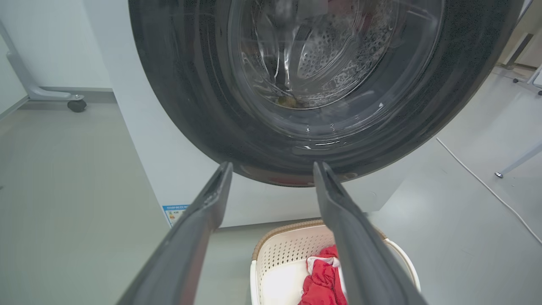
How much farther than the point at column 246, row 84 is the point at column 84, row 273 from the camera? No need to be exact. 127 mm.
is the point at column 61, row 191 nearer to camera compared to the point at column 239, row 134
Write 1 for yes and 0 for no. 0
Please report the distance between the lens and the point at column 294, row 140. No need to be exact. 382 mm.
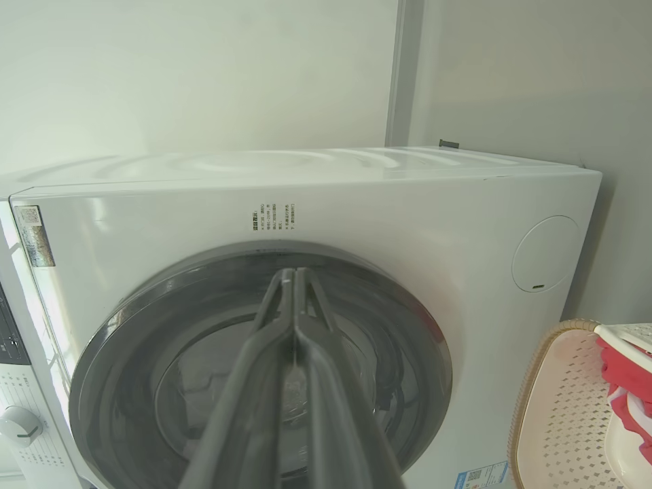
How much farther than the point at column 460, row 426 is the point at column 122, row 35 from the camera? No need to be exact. 233 mm.
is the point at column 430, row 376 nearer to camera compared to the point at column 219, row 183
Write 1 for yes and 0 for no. 0
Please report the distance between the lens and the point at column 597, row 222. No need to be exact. 496 mm.
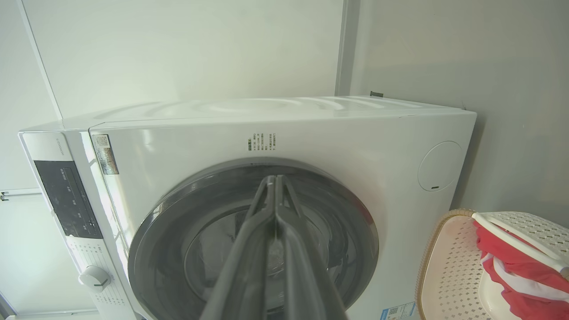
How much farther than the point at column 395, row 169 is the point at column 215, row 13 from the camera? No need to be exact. 345 mm.
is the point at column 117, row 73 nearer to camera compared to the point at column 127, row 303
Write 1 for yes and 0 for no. 0
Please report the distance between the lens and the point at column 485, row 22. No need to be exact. 426 mm.
